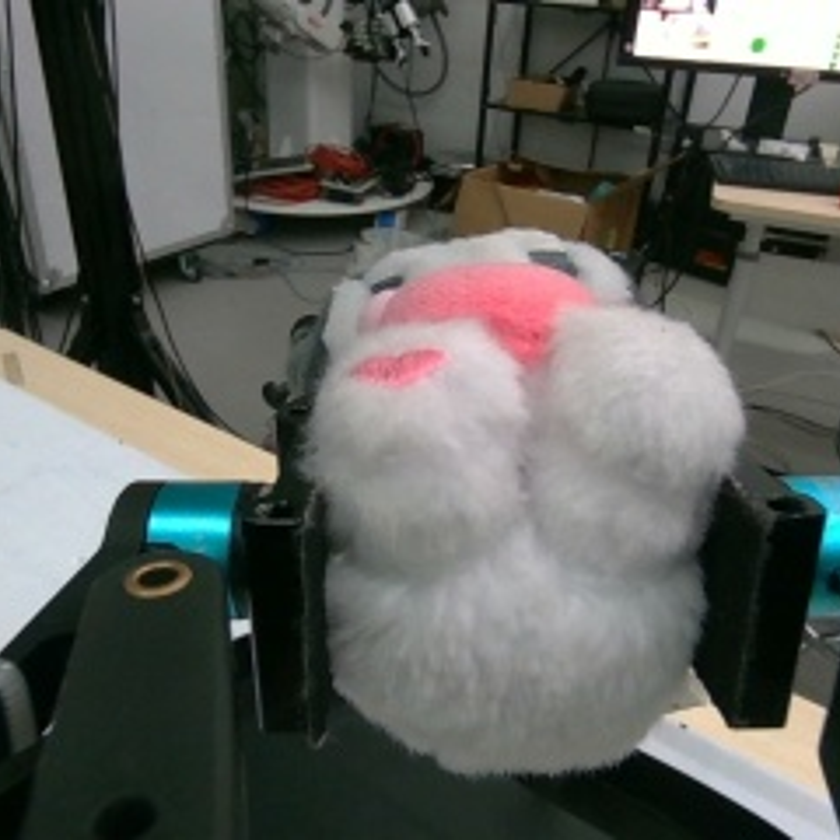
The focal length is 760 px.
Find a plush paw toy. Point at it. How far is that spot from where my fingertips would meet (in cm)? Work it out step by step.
Where the fingertips would meet: pixel (476, 463), depth ≈ 11.2 cm
Plush paw toy: pixel (516, 435), depth ≈ 8.3 cm
Ahead = object depth - fingertip depth = 8.3 - 11.2 = -2.9 cm
Right of the fingertips ≈ 0.2 cm
Down from the fingertips ≈ -0.5 cm
Straight-line distance = sqrt(ahead^2 + right^2 + down^2) = sqrt((-2.9)^2 + 0.2^2 + (-0.5)^2) = 2.9 cm
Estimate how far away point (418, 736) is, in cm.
8.5
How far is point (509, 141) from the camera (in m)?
3.204
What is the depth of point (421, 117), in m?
3.379
